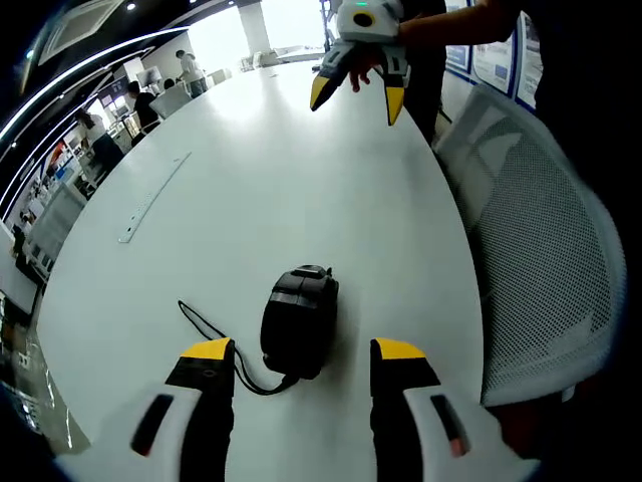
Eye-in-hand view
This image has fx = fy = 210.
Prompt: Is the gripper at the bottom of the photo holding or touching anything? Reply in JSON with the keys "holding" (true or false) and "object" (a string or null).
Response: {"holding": false, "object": null}

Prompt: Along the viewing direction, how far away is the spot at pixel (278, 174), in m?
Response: Approximately 0.345m

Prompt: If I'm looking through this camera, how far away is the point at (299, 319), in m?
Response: Approximately 0.128m

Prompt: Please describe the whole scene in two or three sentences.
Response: A black object with a thin cord lies on a large white table between the yellow-tipped jaws of a gripper, with a ruler-like strip farther away on the table. A person across the table holds another gripper with yellow tips, and a grey mesh chair stands on the right. In the background, several people are in a bright, office-like room.

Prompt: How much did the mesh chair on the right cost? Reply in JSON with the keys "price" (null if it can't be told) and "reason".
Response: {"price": null, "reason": "The photo can't show what the chair cost."}

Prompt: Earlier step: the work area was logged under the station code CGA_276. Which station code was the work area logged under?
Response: The work area was logged under station code CGA_276.

